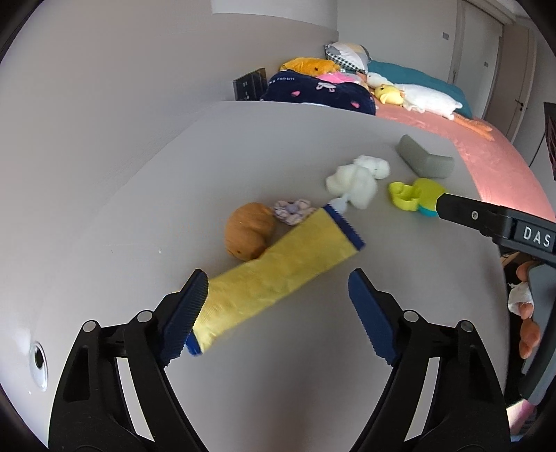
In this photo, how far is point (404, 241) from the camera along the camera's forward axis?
16.8cm

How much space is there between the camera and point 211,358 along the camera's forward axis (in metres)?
0.12

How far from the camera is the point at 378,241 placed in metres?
0.17

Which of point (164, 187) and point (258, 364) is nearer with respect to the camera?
point (258, 364)

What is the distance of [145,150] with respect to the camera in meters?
0.27

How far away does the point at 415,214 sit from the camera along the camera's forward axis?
187 mm

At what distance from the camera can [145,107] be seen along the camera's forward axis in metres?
0.23

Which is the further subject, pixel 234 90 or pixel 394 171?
pixel 234 90

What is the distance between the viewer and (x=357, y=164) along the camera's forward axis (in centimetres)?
19.7

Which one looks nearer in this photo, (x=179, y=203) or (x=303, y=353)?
(x=303, y=353)

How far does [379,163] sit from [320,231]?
4.43 inches

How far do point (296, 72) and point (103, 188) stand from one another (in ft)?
1.76

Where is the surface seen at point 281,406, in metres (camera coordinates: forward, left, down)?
(0.096, -0.001, 0.114)

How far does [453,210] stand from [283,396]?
0.540ft

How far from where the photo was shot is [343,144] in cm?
26.8

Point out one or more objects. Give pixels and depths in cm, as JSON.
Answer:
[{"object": "small crumpled lilac scrap", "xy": [293, 210], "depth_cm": 18.4}, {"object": "bread roll", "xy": [248, 231], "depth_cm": 15.3}]

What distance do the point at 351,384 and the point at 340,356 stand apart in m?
0.02

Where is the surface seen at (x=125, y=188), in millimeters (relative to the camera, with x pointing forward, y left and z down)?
(238, 212, -46)
